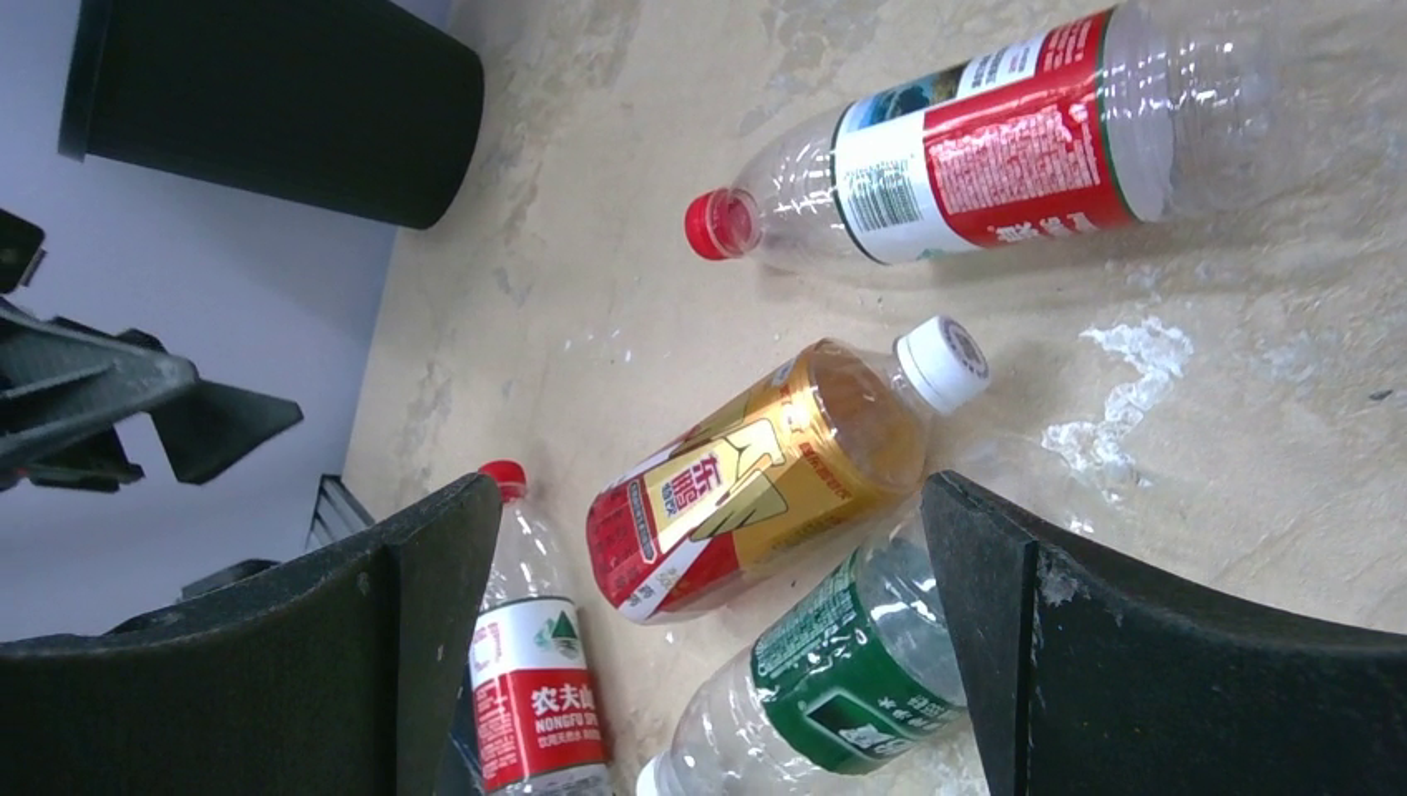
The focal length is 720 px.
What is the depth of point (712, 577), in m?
0.284
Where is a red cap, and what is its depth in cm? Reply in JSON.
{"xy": [715, 216], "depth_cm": 32.4}
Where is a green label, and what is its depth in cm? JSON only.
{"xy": [847, 705], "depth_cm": 22.1}
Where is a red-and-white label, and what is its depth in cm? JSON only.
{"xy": [535, 692], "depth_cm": 37.1}
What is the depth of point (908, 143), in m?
0.230
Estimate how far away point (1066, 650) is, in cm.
8.9
